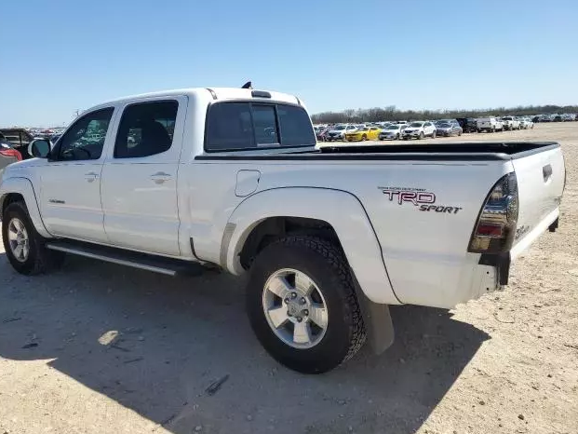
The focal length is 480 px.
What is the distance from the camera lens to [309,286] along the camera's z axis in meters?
3.22

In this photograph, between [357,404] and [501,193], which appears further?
[357,404]

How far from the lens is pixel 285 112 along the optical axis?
4.96 meters

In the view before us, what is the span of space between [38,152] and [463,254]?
192 inches

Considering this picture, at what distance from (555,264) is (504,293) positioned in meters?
1.21

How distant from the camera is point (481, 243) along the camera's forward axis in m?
2.52

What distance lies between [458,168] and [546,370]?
173cm

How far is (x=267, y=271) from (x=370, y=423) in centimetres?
118

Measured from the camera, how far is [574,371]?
3252 millimetres

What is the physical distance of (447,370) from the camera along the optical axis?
132 inches

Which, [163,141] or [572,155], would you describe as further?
[572,155]

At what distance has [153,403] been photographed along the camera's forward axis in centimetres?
306

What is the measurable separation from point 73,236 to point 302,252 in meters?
3.07

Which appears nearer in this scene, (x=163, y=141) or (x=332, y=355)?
(x=332, y=355)

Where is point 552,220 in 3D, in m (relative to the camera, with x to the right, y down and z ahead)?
(1.94, 0.02, 3.55)

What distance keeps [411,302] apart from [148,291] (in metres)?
3.22

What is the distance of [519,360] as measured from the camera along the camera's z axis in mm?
3412

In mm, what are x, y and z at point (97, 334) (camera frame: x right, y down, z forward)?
(-1649, 1012, 4106)

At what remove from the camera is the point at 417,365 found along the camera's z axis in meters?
3.43

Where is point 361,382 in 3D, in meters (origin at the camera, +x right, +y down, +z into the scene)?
(0.49, 1.12, 3.24)

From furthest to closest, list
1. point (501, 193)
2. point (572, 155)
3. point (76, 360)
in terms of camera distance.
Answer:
1. point (572, 155)
2. point (76, 360)
3. point (501, 193)

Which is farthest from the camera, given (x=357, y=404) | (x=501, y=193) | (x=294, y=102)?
(x=294, y=102)

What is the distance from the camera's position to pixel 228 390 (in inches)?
126
